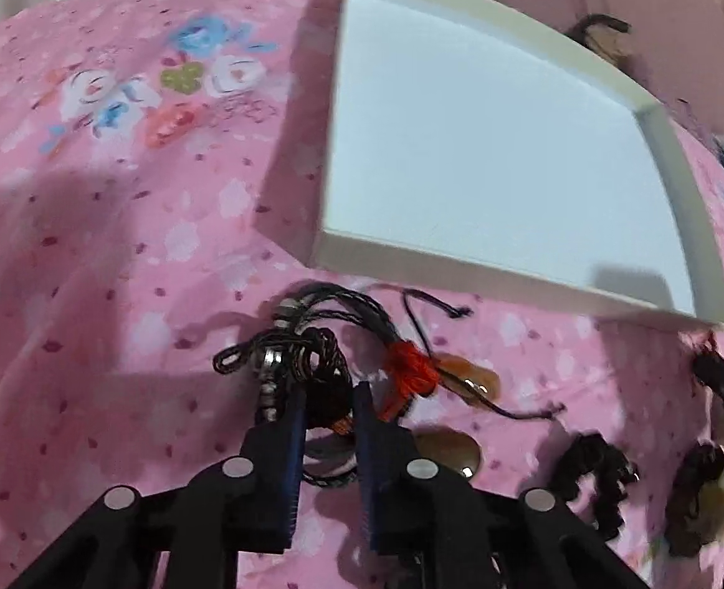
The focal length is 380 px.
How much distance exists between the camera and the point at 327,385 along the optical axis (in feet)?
0.402

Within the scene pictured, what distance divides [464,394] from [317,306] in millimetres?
72

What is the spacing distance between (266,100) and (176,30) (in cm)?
8.3

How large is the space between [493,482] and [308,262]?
0.124 meters

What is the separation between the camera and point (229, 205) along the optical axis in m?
0.150

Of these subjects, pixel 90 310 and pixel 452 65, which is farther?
pixel 452 65

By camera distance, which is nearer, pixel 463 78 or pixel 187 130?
pixel 187 130

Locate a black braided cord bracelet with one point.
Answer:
[304, 359]

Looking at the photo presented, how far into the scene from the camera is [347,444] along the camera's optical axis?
12.8 centimetres

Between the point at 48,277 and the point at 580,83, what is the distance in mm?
415

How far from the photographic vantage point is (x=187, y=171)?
0.147 m

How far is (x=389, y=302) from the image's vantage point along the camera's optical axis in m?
0.160

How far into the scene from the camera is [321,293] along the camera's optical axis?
14.9 centimetres

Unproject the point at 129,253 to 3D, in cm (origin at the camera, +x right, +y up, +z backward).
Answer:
(-9.0, 1.7, -13.0)

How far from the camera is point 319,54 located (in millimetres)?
195

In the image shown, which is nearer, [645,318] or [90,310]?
[90,310]

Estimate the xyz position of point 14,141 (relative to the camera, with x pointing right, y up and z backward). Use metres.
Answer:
(-0.175, 0.081, -0.124)

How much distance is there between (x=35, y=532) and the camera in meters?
0.086
